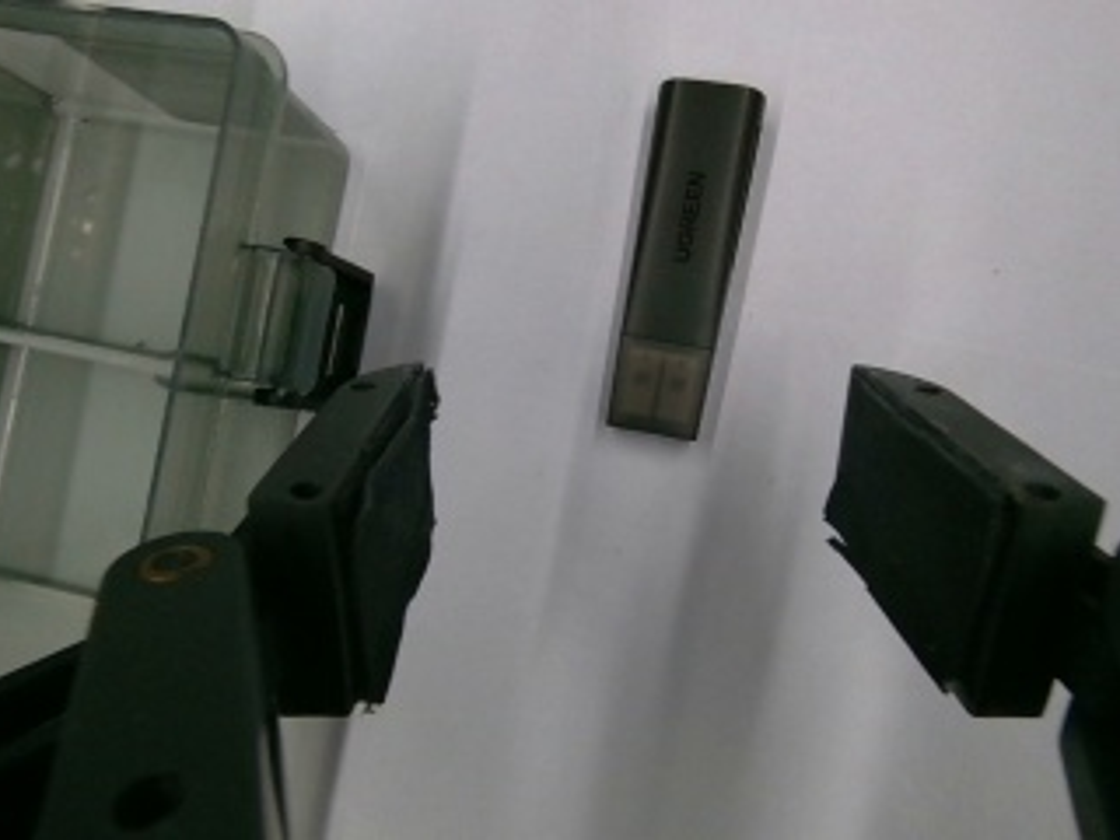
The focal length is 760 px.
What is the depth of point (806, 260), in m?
0.133
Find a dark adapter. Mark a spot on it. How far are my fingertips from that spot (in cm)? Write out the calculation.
Where the fingertips would meet: pixel (653, 463), depth ~ 11.2 cm
Dark adapter: pixel (705, 134), depth ~ 12.8 cm
Ahead = object depth - fingertip depth = 12.8 - 11.2 = 1.6 cm
Right of the fingertips ~ 1.0 cm
Down from the fingertips ~ -5.5 cm
Straight-line distance = sqrt(ahead**2 + right**2 + down**2) = sqrt(1.6**2 + 1.0**2 + (-5.5)**2) = 5.8 cm
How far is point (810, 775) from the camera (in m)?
0.128
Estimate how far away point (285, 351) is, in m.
0.115
